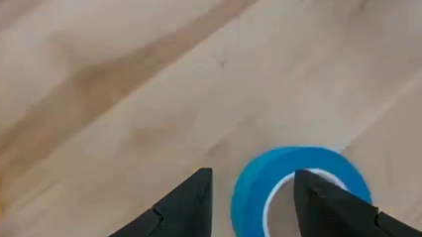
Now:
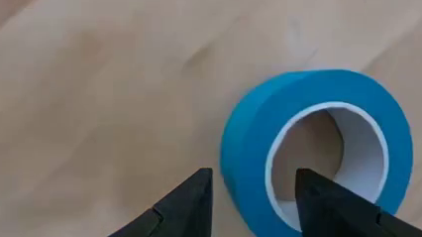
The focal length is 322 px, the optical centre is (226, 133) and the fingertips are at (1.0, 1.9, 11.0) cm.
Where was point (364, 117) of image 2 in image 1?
[335, 181]
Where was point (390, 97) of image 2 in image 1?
[356, 171]
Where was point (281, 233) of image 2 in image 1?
out of view
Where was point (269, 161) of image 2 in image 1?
[266, 210]
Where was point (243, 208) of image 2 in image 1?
out of view
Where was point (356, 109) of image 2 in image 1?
[329, 175]
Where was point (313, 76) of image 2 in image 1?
[300, 150]
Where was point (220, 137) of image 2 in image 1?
[230, 198]
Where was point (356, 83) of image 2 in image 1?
[330, 157]
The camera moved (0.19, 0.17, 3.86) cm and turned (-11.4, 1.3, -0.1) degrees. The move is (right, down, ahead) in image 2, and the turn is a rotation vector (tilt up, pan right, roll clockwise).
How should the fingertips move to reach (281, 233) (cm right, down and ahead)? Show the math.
Match in image 1: out of view, so can't triangulate
Depth ≈ 10.1 cm
Right of the camera = (x - centre x) × depth / focal length = (281 - 226) × 10.1 / 322 = 1.7 cm
Down from the camera = (y - centre y) × depth / focal length = (233 - 133) × 10.1 / 322 = 3.1 cm
From the fingertips = (right, down, depth) - fingertips = (1.7, 3.1, 10.1) - (1.0, 1.9, 11.0) = (0.7, 1.2, -0.9) cm
Between the fingers? yes
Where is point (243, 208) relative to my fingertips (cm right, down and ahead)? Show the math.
Match in image 1: out of view, so can't triangulate
Depth ≈ 9.7 cm
Right of the camera = (x - centre x) × depth / focal length = (243 - 226) × 9.7 / 322 = 0.5 cm
Down from the camera = (y - centre y) × depth / focal length = (208 - 133) × 9.7 / 322 = 2.3 cm
From the fingertips = (right, down, depth) - fingertips = (0.5, 2.3, 9.7) - (1.0, 1.9, 11.0) = (-0.5, 0.4, -1.3) cm
Between the fingers? yes
